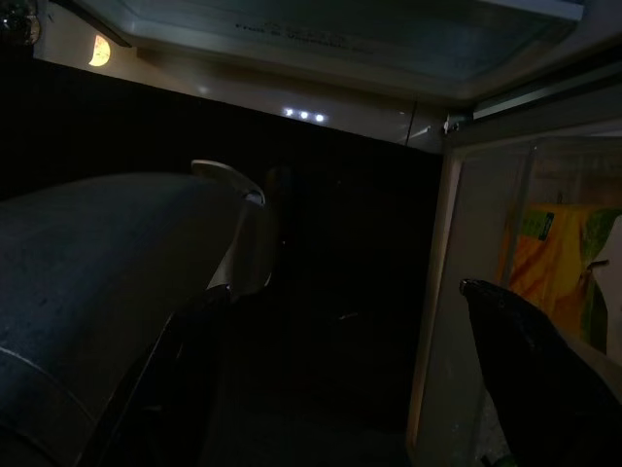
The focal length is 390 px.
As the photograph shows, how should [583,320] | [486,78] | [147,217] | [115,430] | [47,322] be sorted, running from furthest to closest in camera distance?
[486,78] → [583,320] → [147,217] → [47,322] → [115,430]

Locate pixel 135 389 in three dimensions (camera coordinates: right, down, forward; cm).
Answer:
(-3.1, 2.9, 6.9)

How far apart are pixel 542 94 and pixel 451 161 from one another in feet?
0.511

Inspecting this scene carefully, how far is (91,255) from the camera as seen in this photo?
104mm

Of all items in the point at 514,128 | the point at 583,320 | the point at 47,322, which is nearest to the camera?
the point at 47,322

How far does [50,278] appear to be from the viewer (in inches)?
3.69

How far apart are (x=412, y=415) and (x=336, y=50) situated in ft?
1.551

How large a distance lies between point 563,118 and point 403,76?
0.211 metres

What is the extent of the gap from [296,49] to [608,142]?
12.14 inches

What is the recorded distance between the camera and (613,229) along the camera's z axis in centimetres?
16.6

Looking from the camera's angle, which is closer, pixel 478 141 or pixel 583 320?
pixel 583 320

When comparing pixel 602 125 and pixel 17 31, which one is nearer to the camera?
pixel 602 125

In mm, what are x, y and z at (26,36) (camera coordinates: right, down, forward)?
(-385, -260, 526)

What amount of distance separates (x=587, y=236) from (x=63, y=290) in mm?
206

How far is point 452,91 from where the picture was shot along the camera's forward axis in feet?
1.401

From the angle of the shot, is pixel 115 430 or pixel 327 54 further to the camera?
pixel 327 54

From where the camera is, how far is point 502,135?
31.8 cm

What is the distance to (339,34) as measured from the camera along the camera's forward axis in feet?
1.208

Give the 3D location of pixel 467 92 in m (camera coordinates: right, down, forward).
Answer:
(0.169, -0.147, 0.420)

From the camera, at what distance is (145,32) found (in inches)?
16.84

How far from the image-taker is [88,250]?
104mm

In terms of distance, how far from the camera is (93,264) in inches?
4.04
